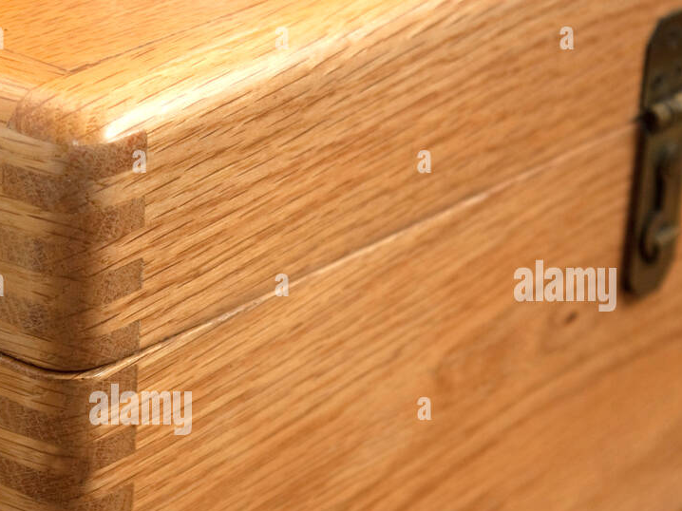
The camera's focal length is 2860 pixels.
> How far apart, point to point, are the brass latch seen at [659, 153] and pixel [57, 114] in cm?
19.5
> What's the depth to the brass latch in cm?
67.6
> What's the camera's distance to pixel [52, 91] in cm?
54.4
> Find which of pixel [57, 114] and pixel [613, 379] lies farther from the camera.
pixel [613, 379]
